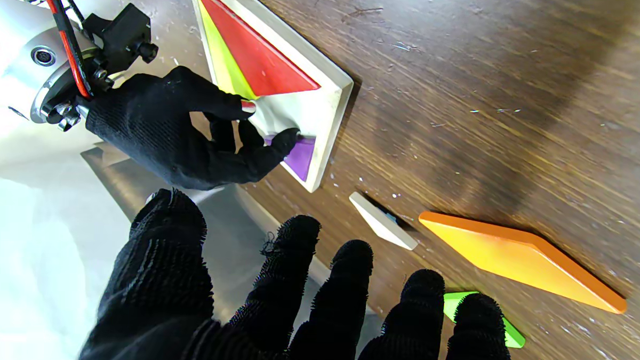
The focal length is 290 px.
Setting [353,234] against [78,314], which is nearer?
[353,234]

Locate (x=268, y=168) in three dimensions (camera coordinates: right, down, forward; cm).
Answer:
(-4.4, -0.9, 24.8)

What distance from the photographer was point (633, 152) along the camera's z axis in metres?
0.102

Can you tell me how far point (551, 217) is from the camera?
0.140 meters

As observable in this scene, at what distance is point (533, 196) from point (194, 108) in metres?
0.221

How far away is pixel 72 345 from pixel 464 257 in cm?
60.1

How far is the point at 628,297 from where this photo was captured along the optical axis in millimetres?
136

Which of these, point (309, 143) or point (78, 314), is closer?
point (309, 143)

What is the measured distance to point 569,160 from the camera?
11.9cm

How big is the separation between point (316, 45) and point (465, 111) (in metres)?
0.097

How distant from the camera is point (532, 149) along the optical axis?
0.127 meters

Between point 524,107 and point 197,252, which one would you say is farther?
point 524,107

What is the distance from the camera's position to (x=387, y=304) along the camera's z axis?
0.396m

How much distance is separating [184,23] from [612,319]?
406mm

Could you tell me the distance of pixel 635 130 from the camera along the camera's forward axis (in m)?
0.099

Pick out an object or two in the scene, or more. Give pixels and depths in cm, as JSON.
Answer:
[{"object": "orange parallelogram", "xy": [519, 261], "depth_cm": 15.7}]

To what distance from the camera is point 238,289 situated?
20.89 inches

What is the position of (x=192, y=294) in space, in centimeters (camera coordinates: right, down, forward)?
(-3.3, 2.9, 7.3)
